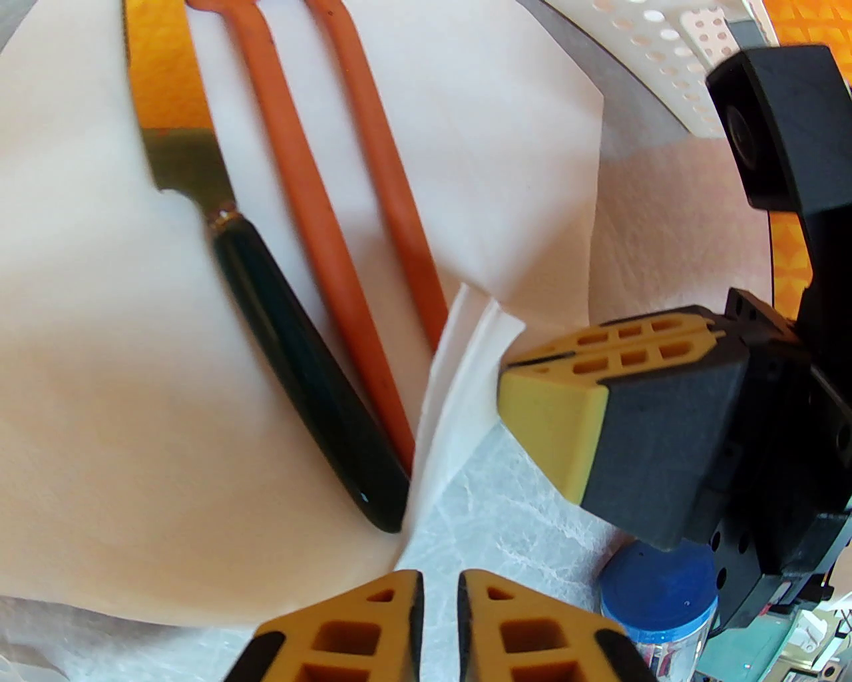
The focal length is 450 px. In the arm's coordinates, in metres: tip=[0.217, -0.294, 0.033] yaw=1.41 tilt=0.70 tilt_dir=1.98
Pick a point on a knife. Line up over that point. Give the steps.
Knife: pixel (178, 136)
Going straight down, the gripper lands at: (355, 525)
Gap right in the picture: about -0.043 m
Gap up in the picture: about 0.091 m
Picture right, in the arm's axes = (cos(yaw), sin(yaw)) = (cos(1.41), sin(1.41)) = (0.160, 0.987)
Picture up, in the arm's axes = (-sin(yaw), cos(yaw)) = (-0.987, 0.160)
Move = gap right * picture right + gap up * picture up = -0.043 * (0.160, 0.987) + 0.091 * (-0.987, 0.160) = (-0.097, -0.028) m
New position = tip + move = (0.217, -0.294) + (-0.097, -0.028) = (0.120, -0.322) m
Distance to move = sqrt((-0.097)^2 + (-0.028)^2) = 0.101 m
Lined up before moving (within 0.02 m)? 0.101 >= 0.02, so no
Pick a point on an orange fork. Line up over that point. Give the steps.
Orange fork: pixel (315, 218)
Going straight down, the gripper lands at: (355, 525)
Gap right in the picture: about -0.012 m
Gap up in the picture: about 0.074 m
Picture right, in the arm's axes = (cos(yaw), sin(yaw)) = (cos(1.41), sin(1.41)) = (0.160, 0.987)
Picture up, in the arm's axes = (-sin(yaw), cos(yaw)) = (-0.987, 0.160)
Move = gap right * picture right + gap up * picture up = -0.012 * (0.160, 0.987) + 0.074 * (-0.987, 0.160) = (-0.075, 0.000) m
New position = tip + move = (0.217, -0.294) + (-0.075, 0.000) = (0.142, -0.294) m
Distance to move = sqrt((-0.075)^2 + 0.000^2) = 0.075 m
Lined up before moving (within 0.02 m)? 0.075 >= 0.02, so no
